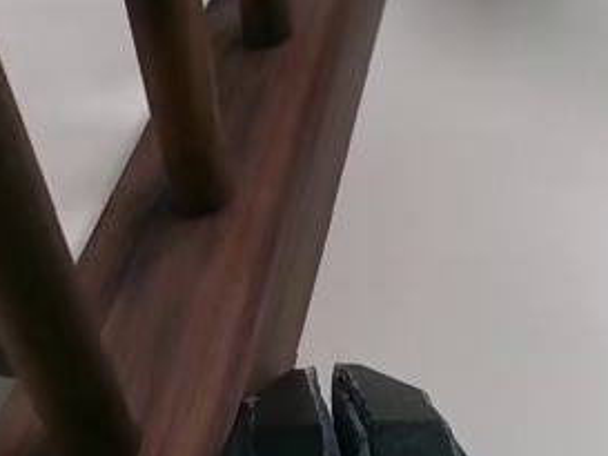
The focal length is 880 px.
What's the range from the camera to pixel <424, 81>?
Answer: approx. 16.7 centimetres
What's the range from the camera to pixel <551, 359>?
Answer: approx. 11.7 centimetres
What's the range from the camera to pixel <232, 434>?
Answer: approx. 8.5 centimetres
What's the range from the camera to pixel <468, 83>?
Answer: approx. 16.5 centimetres
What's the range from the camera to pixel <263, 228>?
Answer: approx. 10.8 centimetres
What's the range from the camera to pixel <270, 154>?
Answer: approx. 11.8 centimetres
